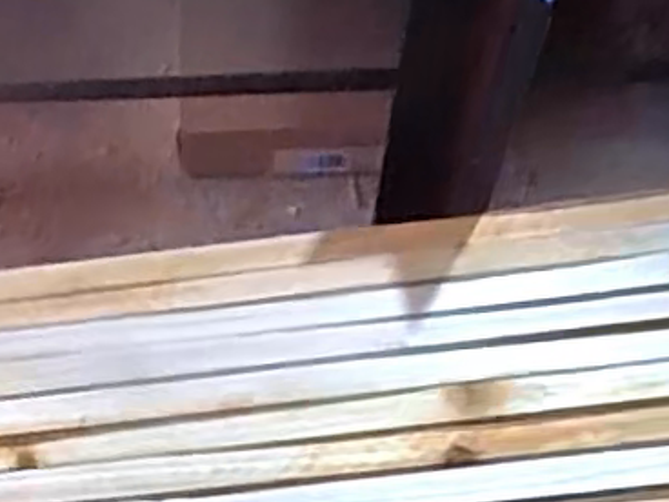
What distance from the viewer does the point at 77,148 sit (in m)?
1.32

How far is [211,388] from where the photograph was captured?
415 millimetres

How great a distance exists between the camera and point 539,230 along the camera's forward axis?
46.8 cm

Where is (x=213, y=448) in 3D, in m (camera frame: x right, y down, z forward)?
(-0.046, 0.075, 0.399)

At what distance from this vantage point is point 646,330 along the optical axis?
17.54 inches

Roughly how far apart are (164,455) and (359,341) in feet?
0.30

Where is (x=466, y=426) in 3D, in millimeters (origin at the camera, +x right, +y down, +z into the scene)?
(50, 67, 415)

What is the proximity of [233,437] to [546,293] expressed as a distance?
0.14 m

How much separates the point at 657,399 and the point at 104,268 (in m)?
0.23

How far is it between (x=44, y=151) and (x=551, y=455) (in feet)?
3.42

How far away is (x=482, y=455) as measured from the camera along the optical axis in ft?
1.34

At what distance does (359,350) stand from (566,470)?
89 mm

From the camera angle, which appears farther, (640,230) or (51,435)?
(640,230)

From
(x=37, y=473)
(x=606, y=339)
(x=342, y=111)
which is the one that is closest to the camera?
(x=37, y=473)

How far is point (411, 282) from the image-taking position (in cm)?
44.8

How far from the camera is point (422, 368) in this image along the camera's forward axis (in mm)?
428

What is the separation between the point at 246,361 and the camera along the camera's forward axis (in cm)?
42.3

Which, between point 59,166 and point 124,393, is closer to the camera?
point 124,393

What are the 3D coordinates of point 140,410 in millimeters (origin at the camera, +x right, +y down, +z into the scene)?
(-75, 62, 408)

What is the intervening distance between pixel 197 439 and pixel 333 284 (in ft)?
0.29

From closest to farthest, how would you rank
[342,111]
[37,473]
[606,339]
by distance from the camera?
[37,473]
[606,339]
[342,111]

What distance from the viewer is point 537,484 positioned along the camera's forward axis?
404mm

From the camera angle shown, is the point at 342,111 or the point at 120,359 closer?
the point at 120,359
